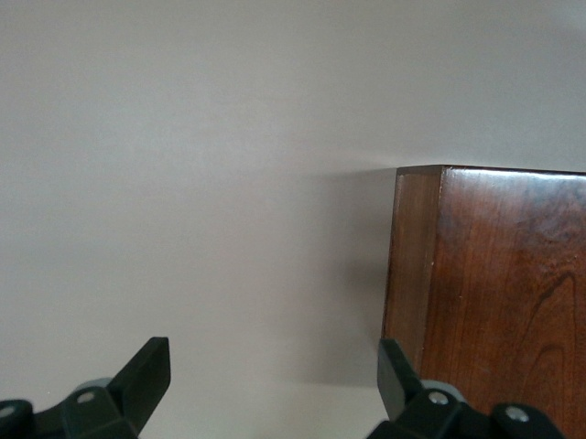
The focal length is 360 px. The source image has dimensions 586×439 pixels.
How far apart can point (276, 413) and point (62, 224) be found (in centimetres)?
53.2

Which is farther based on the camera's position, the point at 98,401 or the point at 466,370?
the point at 466,370

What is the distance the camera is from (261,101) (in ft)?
1.96

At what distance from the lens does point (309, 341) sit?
653mm

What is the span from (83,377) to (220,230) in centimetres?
40.0

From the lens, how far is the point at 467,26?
1.872 feet

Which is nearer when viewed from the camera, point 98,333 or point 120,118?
point 120,118

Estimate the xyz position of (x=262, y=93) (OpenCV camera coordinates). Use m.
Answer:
(-0.057, -0.219, 0.597)

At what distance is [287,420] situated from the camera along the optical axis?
676 mm

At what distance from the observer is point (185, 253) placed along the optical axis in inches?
25.20

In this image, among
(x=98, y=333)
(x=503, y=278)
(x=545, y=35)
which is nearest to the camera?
(x=503, y=278)

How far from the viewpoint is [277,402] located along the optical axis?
672 millimetres

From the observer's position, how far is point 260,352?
2.164 ft

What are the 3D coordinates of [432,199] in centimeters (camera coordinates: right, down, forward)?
(16.3, -2.8, 42.1)

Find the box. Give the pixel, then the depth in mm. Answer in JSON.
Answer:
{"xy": [484, 284], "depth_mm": 410}

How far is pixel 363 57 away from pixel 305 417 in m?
0.66

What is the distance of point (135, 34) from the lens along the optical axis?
23.29 inches

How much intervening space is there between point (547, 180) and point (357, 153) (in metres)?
0.28
